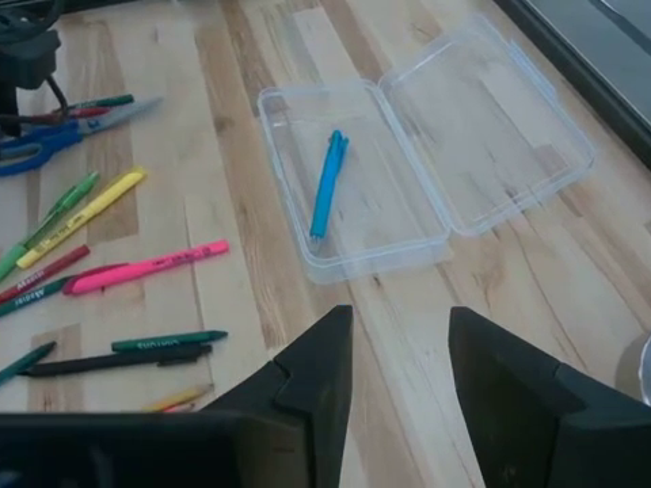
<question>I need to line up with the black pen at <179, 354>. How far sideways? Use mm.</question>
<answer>left 150 mm</answer>
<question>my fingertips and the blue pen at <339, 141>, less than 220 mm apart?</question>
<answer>no</answer>
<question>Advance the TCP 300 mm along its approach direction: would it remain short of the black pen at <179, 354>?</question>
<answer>no</answer>
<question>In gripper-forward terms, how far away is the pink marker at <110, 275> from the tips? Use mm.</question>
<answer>242 mm</answer>
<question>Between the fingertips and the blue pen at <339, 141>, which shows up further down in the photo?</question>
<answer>the fingertips</answer>
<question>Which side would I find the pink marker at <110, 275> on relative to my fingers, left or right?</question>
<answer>left</answer>
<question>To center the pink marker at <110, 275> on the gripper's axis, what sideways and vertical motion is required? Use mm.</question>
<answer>left 223 mm, down 96 mm</answer>
